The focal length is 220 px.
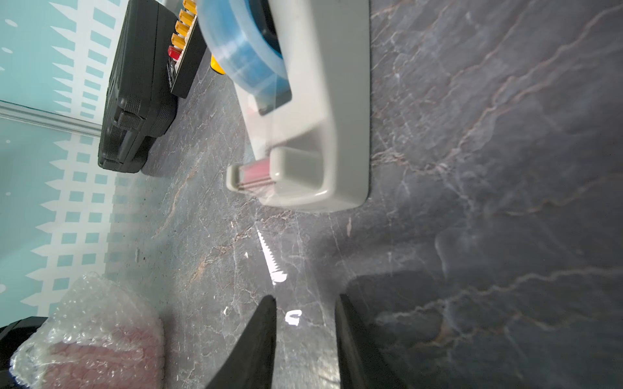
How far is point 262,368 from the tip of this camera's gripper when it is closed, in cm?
2.7

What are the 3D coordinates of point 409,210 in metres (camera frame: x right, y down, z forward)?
(0.042, 0.008, 0.088)

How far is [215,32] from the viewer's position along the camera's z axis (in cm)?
8.6

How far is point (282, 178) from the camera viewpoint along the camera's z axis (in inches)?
3.01

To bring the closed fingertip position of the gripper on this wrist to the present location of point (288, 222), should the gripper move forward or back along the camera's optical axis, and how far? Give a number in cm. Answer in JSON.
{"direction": "forward", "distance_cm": 4.2}

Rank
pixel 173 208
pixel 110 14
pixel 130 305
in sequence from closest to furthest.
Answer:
pixel 130 305 < pixel 173 208 < pixel 110 14

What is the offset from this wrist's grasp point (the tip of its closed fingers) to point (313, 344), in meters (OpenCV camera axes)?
(0.003, 0.023, 0.016)

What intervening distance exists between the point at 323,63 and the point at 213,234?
175 mm

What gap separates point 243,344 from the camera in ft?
0.222

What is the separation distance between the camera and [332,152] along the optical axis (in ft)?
0.278

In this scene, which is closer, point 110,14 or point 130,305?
point 130,305

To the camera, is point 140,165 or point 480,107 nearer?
point 480,107

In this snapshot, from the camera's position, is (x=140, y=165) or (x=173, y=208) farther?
(x=140, y=165)

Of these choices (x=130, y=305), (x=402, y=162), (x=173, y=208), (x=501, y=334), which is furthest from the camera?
(x=173, y=208)

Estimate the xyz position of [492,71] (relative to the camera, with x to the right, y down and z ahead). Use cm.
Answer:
(6.4, -3.8, 7.5)

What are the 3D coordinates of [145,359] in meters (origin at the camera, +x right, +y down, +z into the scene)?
(-0.158, 0.156, 0.213)

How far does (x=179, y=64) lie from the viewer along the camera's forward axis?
0.276 meters

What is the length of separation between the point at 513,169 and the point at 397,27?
0.076 meters

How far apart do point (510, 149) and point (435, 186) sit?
24 mm

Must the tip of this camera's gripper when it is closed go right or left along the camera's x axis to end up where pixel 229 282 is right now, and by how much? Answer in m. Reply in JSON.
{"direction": "left", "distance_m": 0.062}

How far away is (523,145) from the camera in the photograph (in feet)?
0.221

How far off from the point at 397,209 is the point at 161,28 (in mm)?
434

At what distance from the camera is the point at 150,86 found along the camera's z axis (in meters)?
0.300

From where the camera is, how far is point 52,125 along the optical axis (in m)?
0.674

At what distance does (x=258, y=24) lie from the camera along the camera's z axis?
0.279ft

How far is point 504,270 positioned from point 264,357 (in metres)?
0.081
